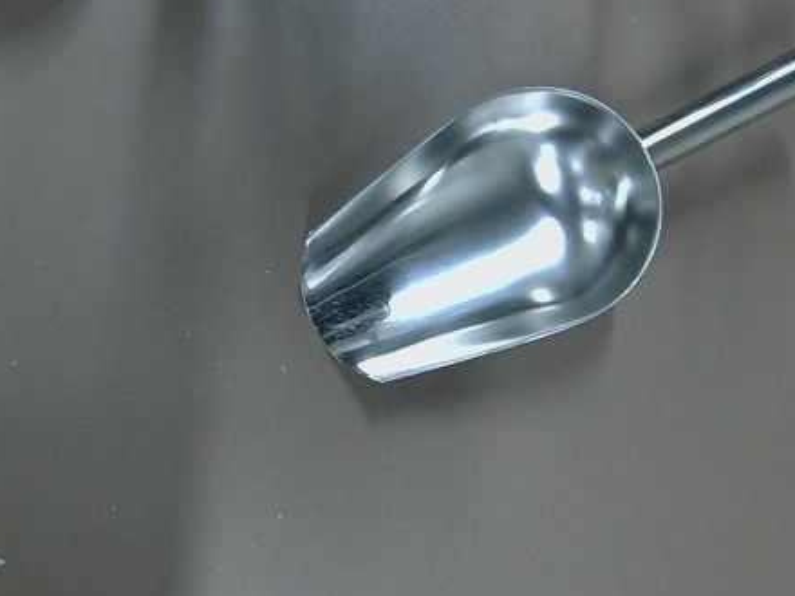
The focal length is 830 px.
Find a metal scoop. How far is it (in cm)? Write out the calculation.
Location: (515, 224)
Edges: (554, 88), (623, 295)
Apparent size = √((623 - 554)² + (295 - 88)²) = 218 px
Physical size ≈ 8.7 cm
Distance = focal length × physical size / apparent size = 830 × 8.7 / 218 = 33.1 cm
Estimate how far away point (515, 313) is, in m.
0.342
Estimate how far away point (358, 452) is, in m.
0.358
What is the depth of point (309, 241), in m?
0.357
